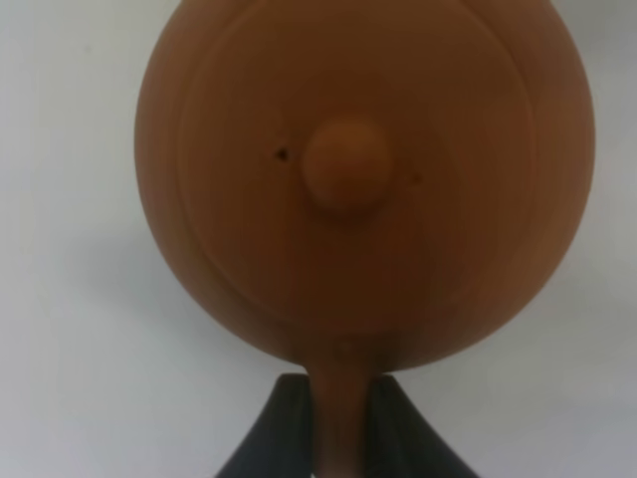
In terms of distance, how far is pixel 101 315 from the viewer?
18.7 centimetres

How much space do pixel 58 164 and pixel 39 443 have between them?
0.295 feet

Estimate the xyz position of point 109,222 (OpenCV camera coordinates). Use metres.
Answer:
(-0.062, -0.004, 0.182)

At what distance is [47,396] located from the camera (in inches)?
7.62

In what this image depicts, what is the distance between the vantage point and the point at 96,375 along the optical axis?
0.625ft

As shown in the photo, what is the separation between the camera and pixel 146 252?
7.19 inches

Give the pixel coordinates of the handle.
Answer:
(343, 408)

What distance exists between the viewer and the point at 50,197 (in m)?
0.182

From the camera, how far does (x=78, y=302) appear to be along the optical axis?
187mm

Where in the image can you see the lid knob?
[345,164]

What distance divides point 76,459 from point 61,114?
0.108 meters

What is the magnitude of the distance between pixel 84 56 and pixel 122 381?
98 millimetres

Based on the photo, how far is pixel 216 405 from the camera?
0.617 feet

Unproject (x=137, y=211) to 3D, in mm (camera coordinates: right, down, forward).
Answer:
(-53, -8, 181)

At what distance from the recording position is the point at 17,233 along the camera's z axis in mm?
185

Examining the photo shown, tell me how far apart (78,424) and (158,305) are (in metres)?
0.049
